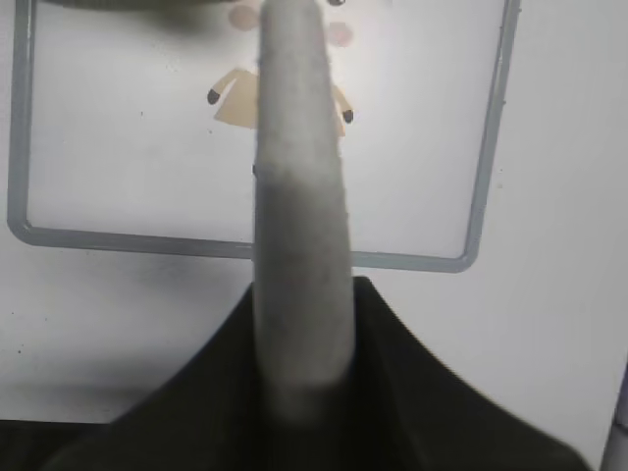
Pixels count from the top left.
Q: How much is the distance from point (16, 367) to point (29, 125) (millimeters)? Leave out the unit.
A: 113
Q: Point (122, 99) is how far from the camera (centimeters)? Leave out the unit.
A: 21.4
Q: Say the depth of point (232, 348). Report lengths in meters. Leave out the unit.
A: 0.086
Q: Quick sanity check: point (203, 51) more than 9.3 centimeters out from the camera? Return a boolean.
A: True
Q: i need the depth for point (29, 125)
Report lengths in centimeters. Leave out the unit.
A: 21.0
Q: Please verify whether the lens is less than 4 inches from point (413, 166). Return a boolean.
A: False
